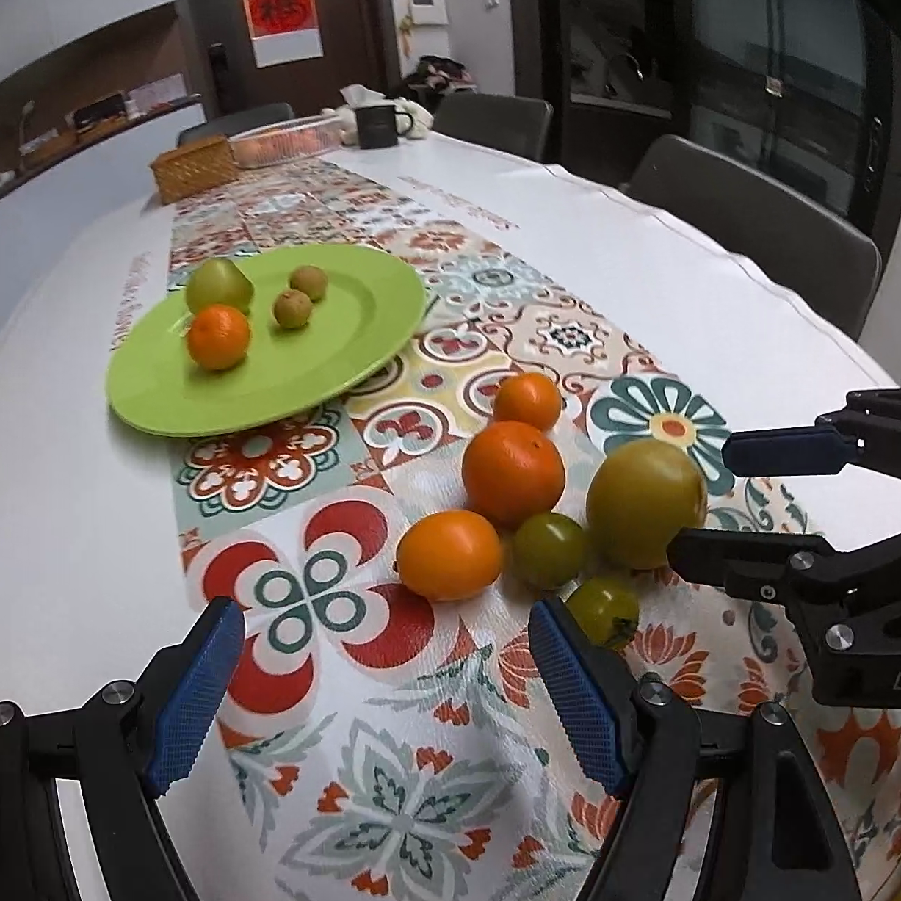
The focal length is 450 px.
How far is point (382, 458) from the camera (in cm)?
21.0
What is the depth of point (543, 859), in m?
0.101
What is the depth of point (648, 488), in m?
0.135
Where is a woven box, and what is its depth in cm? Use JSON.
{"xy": [197, 166], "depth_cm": 63.6}
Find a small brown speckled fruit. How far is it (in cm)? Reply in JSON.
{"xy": [291, 308], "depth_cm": 26.2}
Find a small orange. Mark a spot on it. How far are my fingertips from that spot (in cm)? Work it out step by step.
Where the fingertips would meet: pixel (385, 602), depth: about 13.1 cm
Small orange: pixel (511, 471), depth: about 15.9 cm
Forward = object depth - fingertip depth = 15.9 - 13.1 = 2.8 cm
Right of the fingertips: about 4.5 cm
Down from the fingertips: about -4.0 cm
Distance = sqrt(forward^2 + right^2 + down^2) = sqrt(2.8^2 + 4.5^2 + (-4.0)^2) = 6.6 cm
